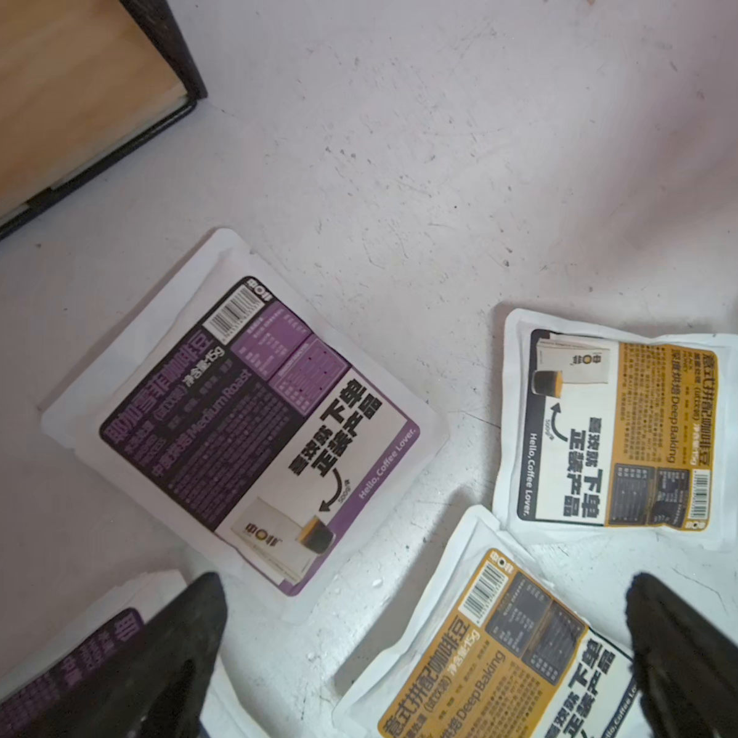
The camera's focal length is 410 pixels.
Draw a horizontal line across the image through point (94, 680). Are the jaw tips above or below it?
Above.

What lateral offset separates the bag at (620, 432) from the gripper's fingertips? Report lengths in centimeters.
8.9 cm right.

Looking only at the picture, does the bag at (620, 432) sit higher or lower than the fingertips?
Higher.

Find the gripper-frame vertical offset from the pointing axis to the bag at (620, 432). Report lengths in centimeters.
2.2 cm down.

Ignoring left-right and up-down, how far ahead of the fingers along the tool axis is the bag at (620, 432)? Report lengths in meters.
Roughly 0.091 m.

